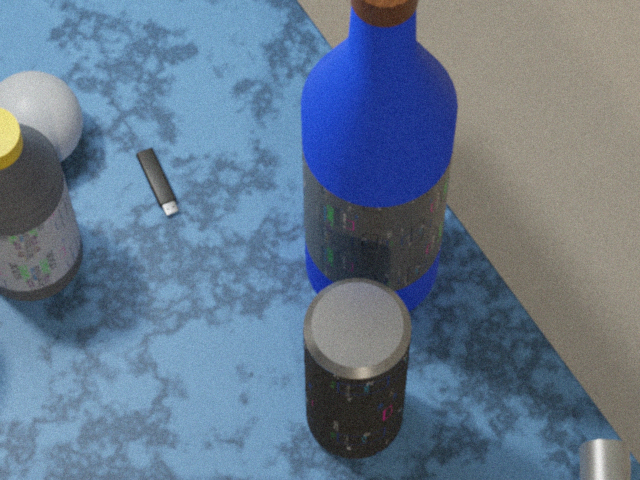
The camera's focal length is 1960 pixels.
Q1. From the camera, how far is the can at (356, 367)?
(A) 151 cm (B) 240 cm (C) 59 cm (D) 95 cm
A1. (D)

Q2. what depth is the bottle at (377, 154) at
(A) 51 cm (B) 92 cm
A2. (B)

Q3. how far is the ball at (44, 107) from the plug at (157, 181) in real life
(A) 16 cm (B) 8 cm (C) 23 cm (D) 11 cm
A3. (B)

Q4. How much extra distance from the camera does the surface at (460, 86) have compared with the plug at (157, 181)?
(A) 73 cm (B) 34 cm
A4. (A)

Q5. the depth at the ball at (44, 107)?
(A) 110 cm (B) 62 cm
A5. (A)

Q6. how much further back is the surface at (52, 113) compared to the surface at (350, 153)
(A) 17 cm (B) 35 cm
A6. (A)

